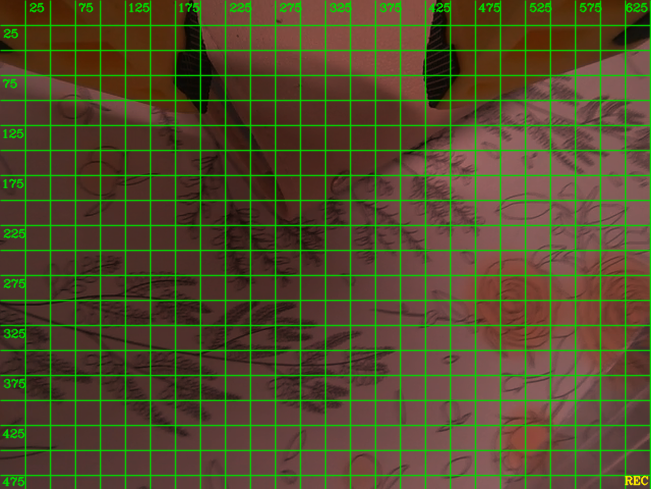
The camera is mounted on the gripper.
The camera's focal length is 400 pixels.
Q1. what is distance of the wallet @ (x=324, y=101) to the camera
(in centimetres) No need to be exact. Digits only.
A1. 12

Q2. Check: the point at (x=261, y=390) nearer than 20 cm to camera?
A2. Yep

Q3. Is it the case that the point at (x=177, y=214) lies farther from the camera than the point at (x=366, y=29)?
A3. Nope

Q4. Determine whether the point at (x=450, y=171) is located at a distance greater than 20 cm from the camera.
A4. Nope

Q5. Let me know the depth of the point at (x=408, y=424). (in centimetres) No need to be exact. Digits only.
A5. 10

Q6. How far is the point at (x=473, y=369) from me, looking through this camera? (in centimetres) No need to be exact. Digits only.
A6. 11

